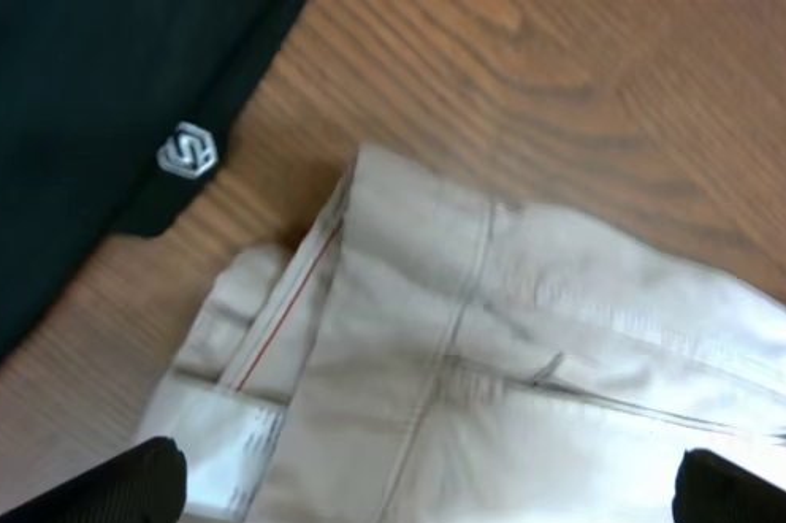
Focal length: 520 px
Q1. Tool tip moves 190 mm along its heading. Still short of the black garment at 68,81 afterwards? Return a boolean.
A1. false

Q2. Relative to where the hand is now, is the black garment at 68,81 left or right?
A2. Left, I think.

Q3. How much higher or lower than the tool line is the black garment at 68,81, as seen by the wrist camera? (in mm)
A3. Roughly 59 mm up.

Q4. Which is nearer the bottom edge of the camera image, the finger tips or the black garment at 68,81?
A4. The finger tips are nearer the bottom of the camera image than the black garment at 68,81.

